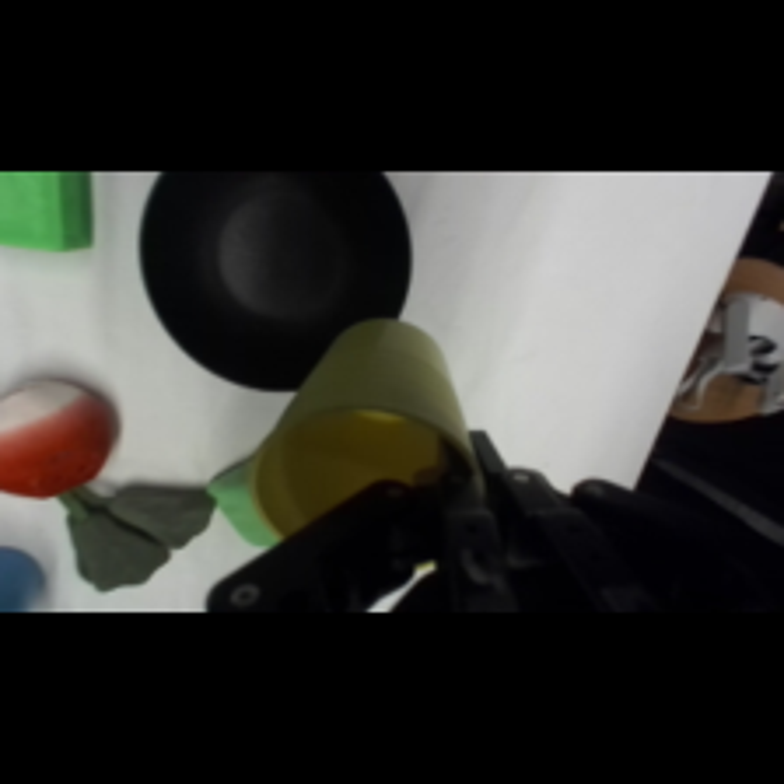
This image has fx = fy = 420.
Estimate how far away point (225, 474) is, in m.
0.38
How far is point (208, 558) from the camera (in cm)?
40.4
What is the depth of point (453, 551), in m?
0.08
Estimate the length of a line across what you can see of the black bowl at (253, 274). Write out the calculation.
Physical size ≈ 17.1 cm
Edge pixels: (148, 281), (407, 281)
Apparent size = 407 - 148 = 259 px
